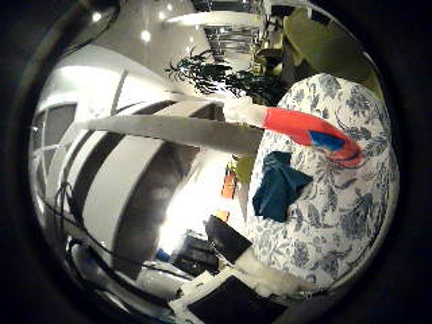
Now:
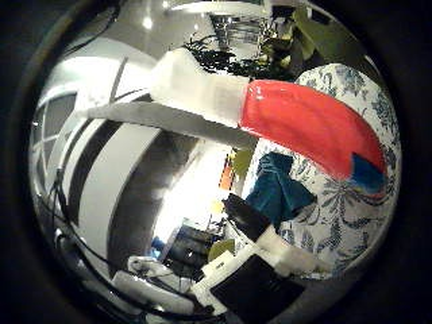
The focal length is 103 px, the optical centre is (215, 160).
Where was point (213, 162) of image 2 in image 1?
[214, 172]
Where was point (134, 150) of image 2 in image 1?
[138, 161]
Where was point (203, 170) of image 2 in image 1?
[204, 180]
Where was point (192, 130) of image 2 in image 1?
[194, 139]
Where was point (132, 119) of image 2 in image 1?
[135, 131]
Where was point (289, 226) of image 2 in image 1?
[296, 206]
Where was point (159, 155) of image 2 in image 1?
[163, 166]
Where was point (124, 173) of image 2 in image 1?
[129, 184]
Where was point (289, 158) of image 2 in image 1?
[288, 154]
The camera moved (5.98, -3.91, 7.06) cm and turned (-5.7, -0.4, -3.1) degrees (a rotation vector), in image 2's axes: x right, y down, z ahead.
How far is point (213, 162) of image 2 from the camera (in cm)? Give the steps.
In image 1: (214, 172)
Lens distortion: small
Corrected for the turn = (214, 172) rotated by (5.7, 0.4, 3.1) degrees = (214, 162)
Shift in x = 214 - 213 = 1 px, too small to triangulate
Depth by eye: about 546.9 cm
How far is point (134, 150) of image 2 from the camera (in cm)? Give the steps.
In image 1: (138, 161)
Lens distortion: too large to triangulate
Depth by eye: about 160.0 cm
